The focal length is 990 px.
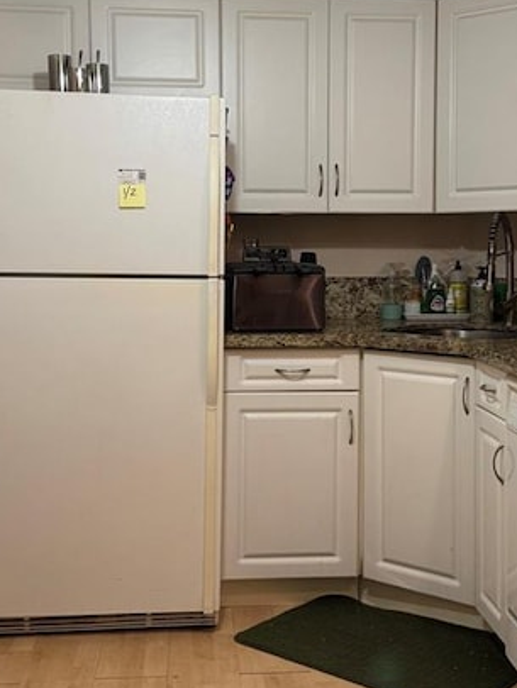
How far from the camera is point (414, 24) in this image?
3.51 metres

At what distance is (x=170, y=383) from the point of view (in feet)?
10.2

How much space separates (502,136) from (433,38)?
474mm

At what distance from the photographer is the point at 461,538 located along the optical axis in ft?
10.3

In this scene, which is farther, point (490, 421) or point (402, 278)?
point (402, 278)

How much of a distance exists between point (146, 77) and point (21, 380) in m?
1.18

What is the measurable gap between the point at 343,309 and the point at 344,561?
1062 millimetres

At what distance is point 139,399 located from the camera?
10.2ft

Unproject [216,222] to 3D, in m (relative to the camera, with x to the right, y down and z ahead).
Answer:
(-0.13, -0.38, 3.07)

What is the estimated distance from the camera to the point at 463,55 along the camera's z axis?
11.3ft

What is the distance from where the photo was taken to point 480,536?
3.04m

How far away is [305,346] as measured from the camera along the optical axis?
3304 millimetres

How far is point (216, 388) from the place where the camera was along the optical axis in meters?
3.12

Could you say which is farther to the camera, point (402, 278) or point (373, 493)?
point (402, 278)

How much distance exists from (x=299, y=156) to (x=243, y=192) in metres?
0.24

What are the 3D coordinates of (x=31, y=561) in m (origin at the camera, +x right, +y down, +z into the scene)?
(-0.70, 0.67, 3.14)

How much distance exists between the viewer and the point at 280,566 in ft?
11.1

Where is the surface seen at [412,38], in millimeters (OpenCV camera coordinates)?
(562, -1115, 3519)

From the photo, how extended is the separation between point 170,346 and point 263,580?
2.98 feet

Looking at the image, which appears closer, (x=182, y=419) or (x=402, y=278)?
(x=182, y=419)

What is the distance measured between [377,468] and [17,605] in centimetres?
122
